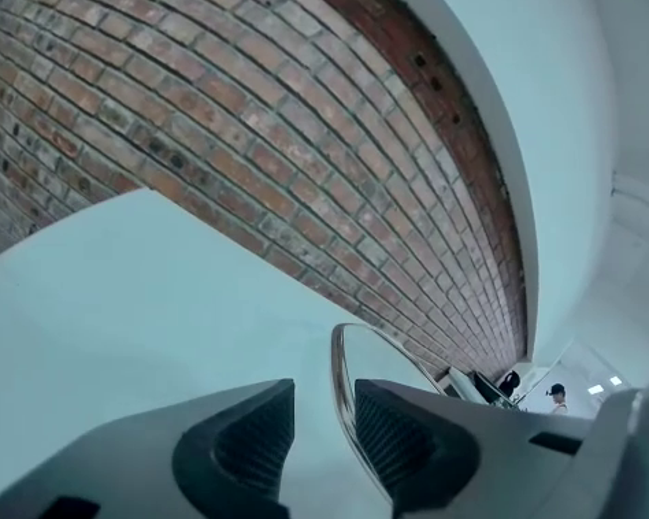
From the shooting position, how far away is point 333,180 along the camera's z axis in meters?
0.491

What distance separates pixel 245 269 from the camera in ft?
1.080

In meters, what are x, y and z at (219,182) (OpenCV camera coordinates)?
(-0.231, -0.174, 0.422)

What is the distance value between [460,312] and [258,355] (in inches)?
40.61

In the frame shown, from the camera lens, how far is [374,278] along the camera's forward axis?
649 millimetres

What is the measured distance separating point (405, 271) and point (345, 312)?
0.289 m

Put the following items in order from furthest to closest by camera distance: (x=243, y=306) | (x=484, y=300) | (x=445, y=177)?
(x=484, y=300)
(x=445, y=177)
(x=243, y=306)

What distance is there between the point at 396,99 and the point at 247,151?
15.01 inches

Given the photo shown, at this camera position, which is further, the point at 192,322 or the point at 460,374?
the point at 460,374

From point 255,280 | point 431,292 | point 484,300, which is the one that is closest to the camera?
point 255,280

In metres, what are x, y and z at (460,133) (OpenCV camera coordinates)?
(0.404, -0.387, 0.514)

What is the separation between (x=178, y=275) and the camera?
0.661 ft

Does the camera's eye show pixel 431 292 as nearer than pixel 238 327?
No

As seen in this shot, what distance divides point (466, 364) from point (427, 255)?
1.195 meters

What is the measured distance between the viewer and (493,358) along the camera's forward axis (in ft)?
4.647

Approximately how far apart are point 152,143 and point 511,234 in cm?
129.7

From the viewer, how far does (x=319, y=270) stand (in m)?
0.583

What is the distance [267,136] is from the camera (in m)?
0.412

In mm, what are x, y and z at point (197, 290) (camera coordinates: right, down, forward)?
(-141, 33, 207)

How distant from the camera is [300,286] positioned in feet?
1.482

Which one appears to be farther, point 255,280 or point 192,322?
point 255,280

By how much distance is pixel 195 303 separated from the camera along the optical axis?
19.0 cm

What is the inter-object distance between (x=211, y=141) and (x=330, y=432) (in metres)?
0.540
